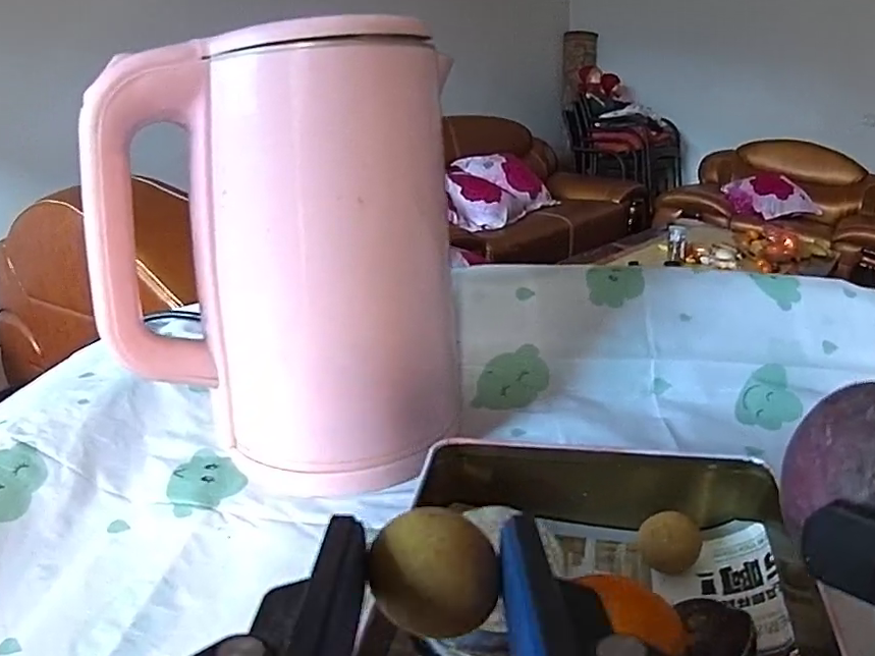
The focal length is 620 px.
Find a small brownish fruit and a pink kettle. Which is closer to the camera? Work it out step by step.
Small brownish fruit: pixel (435, 569), depth: about 11.2 cm
Pink kettle: pixel (327, 353), depth: about 29.1 cm
Compare the depths: 11.2 < 29.1
Closer: small brownish fruit
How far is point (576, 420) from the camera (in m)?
0.367
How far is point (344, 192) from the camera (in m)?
0.263
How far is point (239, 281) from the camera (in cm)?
27.8
